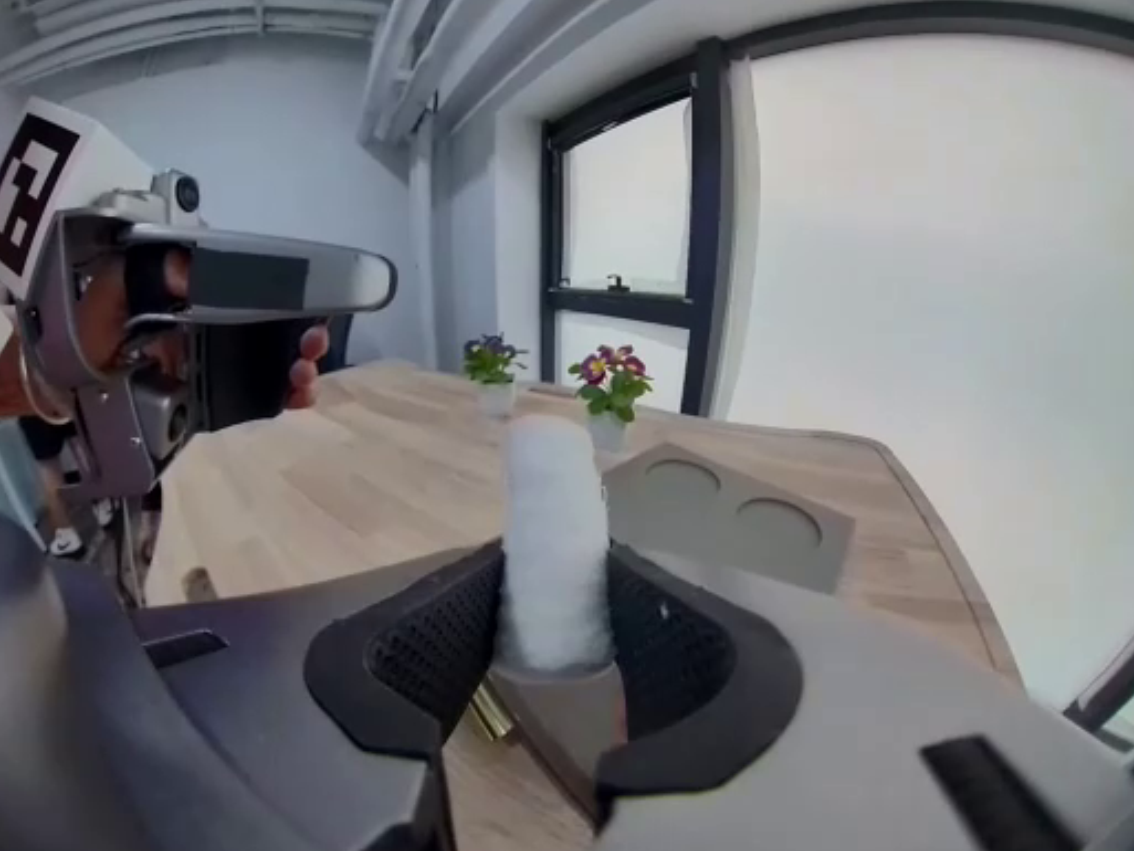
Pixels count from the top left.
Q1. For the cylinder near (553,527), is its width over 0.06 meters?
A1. Nope

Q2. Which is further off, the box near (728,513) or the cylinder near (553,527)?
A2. Farther: the box

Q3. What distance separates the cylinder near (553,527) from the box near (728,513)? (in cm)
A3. Best guess: 25.0 centimeters.

